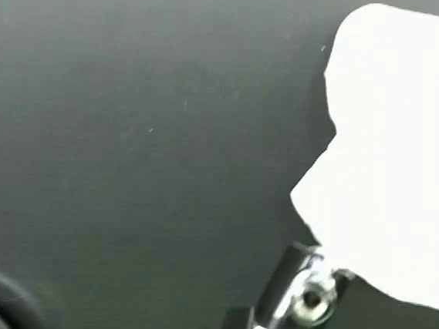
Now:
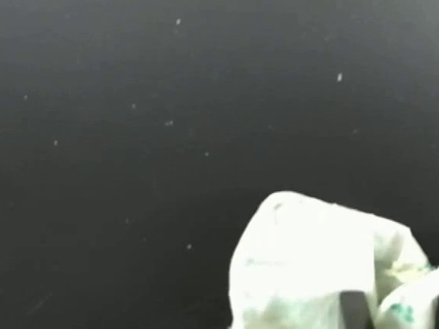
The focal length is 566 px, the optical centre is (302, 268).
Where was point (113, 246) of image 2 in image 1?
[277, 53]
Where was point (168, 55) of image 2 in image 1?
out of view
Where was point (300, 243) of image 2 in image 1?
[386, 34]
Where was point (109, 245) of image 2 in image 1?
[275, 53]
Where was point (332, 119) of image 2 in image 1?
out of view
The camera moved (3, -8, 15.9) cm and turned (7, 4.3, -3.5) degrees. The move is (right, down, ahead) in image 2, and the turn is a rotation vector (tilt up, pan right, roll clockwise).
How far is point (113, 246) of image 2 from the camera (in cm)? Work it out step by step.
Match in image 1: (277, 53)
Lens distortion: small
Without the rotation = (277, 53) rotated by (-7, -4.3, 3.5) degrees = (247, 126)
Parallax in x = 247 − 113 = 134 px
Pixels from centre = 247 − 302 = -55 px
Depth = (focal length × move right − pixels from centre × move ahead) / parallax = (566 × 3 − (-55) × 15.9) / 134 = (1698 − (-874.5)) / 134 = 2572.5 / 134 = 19.2 cm
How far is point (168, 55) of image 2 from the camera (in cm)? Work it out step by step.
Match in image 1: out of view, so can't triangulate
Depth ≈ 17.0 cm
